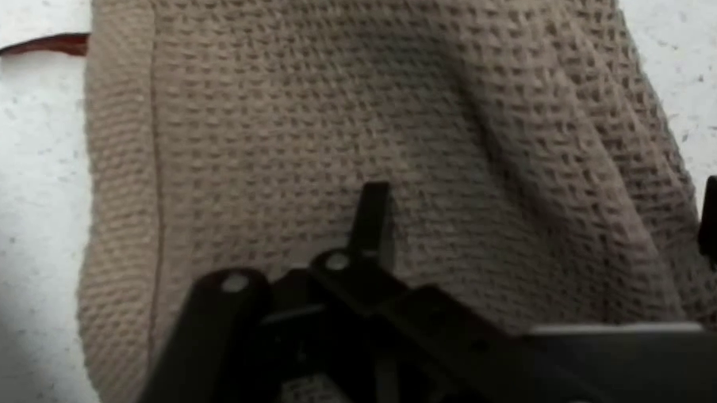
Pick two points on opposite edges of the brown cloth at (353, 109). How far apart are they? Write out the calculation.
Physical size ≈ 14.8 cm
Opposite edges: (89, 144), (642, 72)
Apparent size = √((642 - 89)² + (144 - 72)²) = 558 px
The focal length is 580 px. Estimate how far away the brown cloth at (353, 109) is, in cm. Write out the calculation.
Depth = focal length · physical size / apparent size = 580 · 14.8 / 558 = 15.4 cm
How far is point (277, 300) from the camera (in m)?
0.110
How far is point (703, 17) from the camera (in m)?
0.158
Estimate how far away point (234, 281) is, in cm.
10.7
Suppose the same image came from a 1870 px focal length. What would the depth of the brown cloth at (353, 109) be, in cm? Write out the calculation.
Depth = focal length · physical size / apparent size = 1870 · 14.8 / 558 = 49.6 cm
